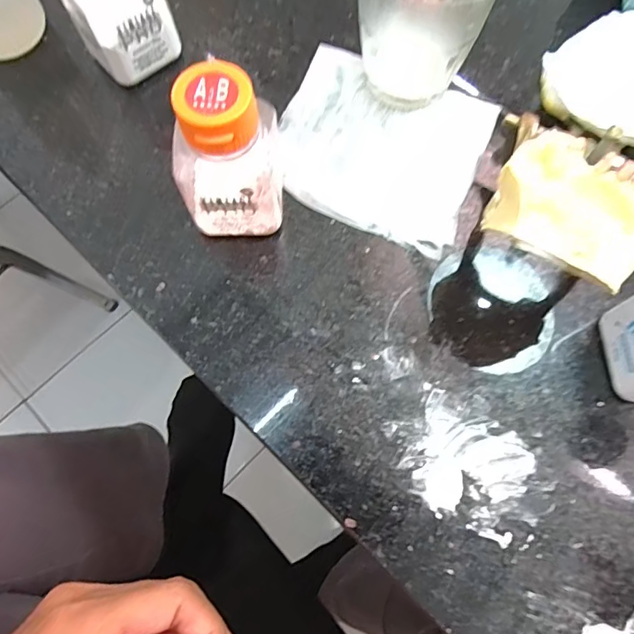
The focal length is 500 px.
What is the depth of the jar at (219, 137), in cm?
21.2
